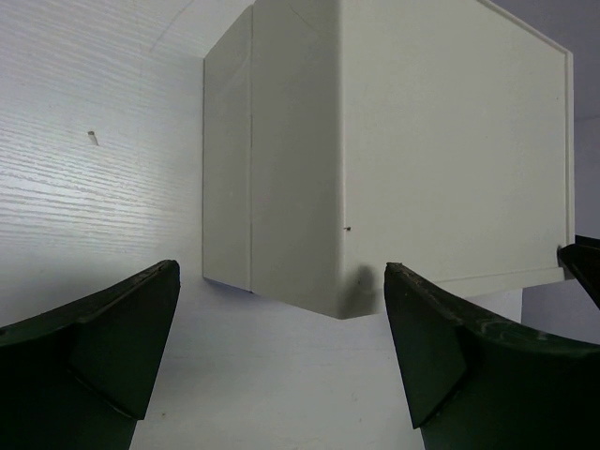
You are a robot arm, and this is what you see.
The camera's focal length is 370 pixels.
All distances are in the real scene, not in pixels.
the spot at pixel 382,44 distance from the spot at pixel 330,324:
10.0 in
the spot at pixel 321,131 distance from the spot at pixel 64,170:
6.9 in
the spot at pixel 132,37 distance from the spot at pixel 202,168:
4.0 in
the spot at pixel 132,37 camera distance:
10.0 in
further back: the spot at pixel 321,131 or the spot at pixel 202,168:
The spot at pixel 202,168
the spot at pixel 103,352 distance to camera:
3.6 in
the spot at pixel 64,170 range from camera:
9.1 in
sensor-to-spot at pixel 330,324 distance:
13.6 in
